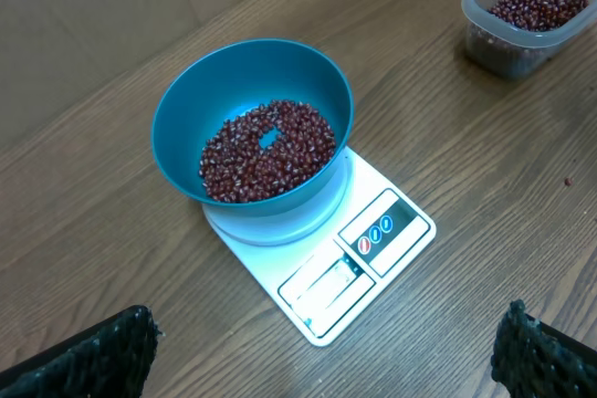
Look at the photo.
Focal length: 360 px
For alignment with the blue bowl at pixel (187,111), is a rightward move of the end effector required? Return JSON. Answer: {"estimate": false}
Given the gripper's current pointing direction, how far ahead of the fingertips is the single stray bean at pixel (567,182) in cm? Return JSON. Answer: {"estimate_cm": 25.3}
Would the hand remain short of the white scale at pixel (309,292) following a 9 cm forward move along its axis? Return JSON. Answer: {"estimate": true}
